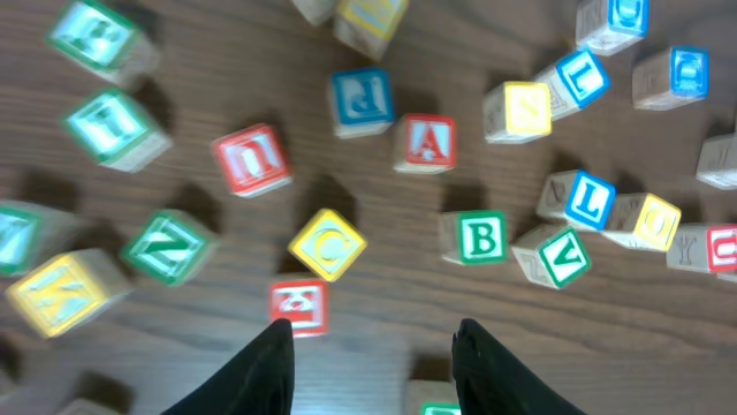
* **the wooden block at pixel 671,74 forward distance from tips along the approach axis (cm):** 19.1
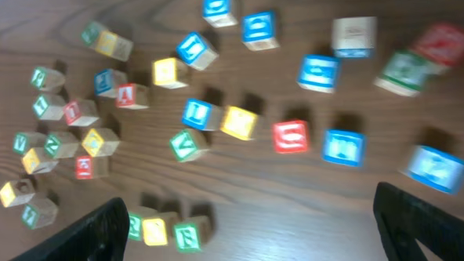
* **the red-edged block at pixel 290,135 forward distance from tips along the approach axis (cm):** 15.1
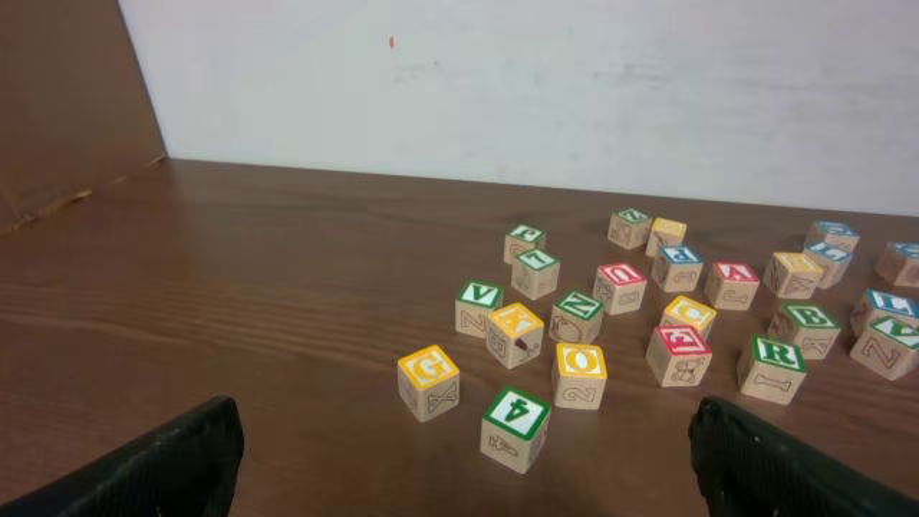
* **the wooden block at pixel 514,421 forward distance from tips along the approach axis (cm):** 12.2
